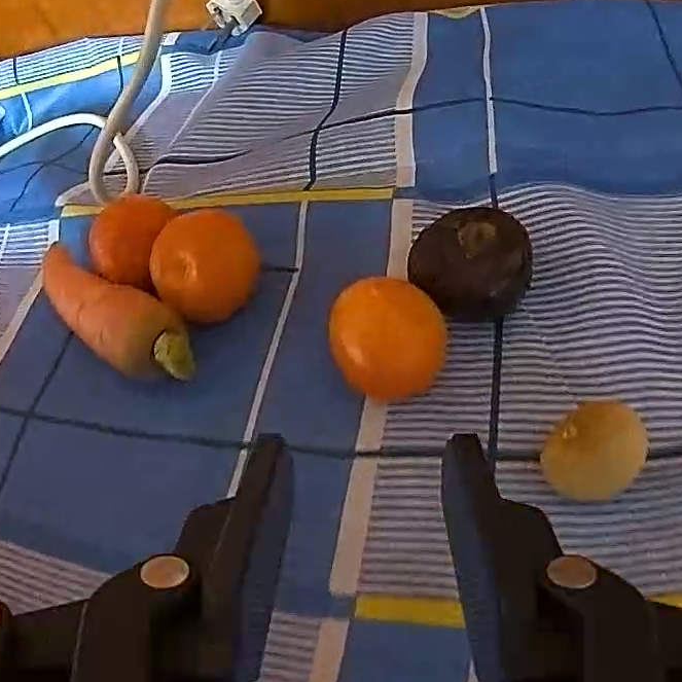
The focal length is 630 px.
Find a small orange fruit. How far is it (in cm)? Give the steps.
Pixel: (388, 333)
Endpoints: (387, 278), (387, 400)
Span in pixels = 400 − 278 = 122 px
Physical span ≈ 3.6 cm
Depth = focal length × physical span / span in pixels = 630 × 3.6 / 122 = 18.6 cm
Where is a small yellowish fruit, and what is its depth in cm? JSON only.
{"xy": [594, 454], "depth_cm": 14.6}
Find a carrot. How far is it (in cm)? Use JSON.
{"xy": [131, 328], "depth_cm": 20.4}
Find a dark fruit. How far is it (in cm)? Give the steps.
Pixel: (468, 258)
Endpoints: (407, 263), (531, 263)
Span in pixels = 531 − 407 = 124 px
Physical span ≈ 4.0 cm
Depth = focal length × physical span / span in pixels = 630 × 4.0 / 124 = 20.3 cm
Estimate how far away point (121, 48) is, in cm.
38.2
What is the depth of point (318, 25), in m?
0.37
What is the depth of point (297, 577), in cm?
15.9
